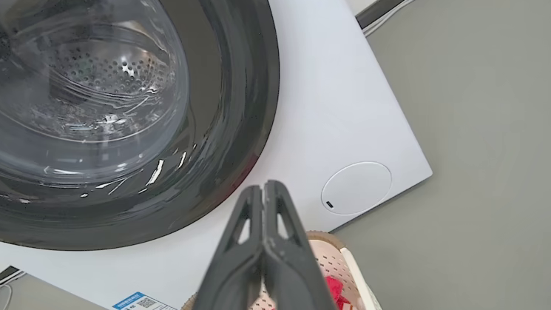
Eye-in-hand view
Measured from the camera, the spot at pixel [119, 165] is 49.3 cm away.
Measured from the camera, the spot at pixel [132, 302] is 64.1 cm away.
Measured from the camera, the spot at pixel [343, 92] is 47.2 cm away.
Measured from the camera, the spot at pixel [46, 233] is 49.7 cm away.
Measured from the camera, the spot at pixel [23, 85] is 44.2 cm away.
Measured from the camera, the spot at pixel [390, 108] is 49.7 cm away.
